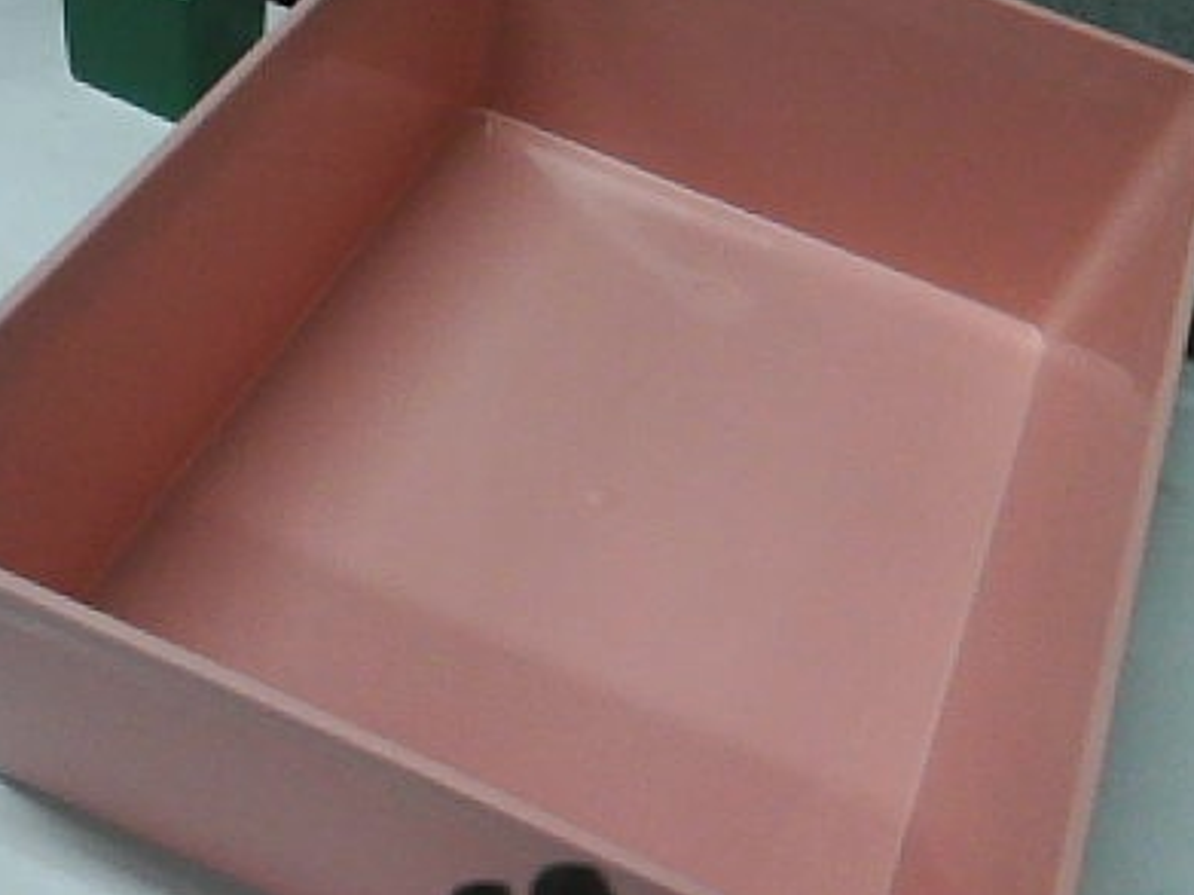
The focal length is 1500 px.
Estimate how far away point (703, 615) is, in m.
0.417
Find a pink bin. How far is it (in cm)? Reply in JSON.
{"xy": [584, 426], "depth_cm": 45.3}
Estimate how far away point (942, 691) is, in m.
0.416
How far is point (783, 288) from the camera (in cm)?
50.6
